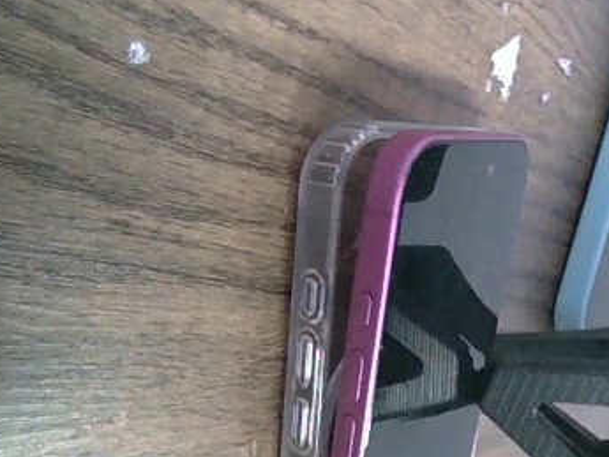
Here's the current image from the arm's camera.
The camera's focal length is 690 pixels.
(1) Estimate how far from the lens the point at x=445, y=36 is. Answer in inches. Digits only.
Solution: 6.9
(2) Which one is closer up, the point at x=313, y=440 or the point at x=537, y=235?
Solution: point at x=313, y=440
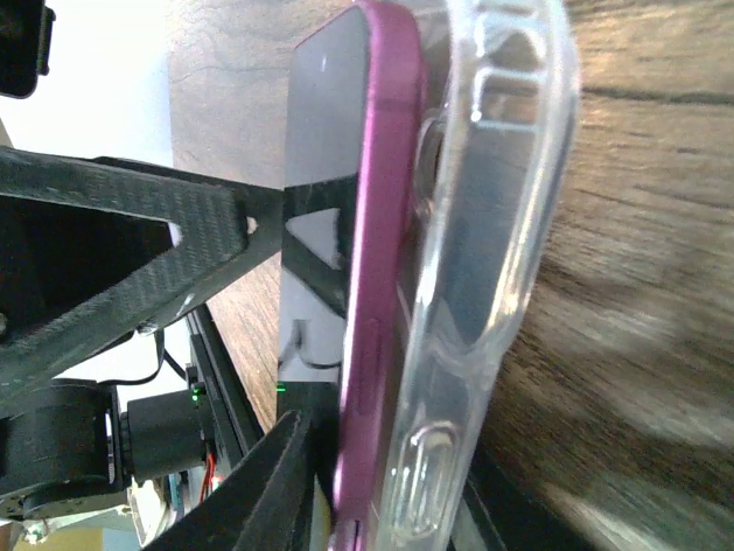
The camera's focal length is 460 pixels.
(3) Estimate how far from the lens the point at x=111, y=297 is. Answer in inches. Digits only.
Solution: 4.3
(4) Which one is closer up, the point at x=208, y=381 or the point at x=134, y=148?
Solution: point at x=208, y=381
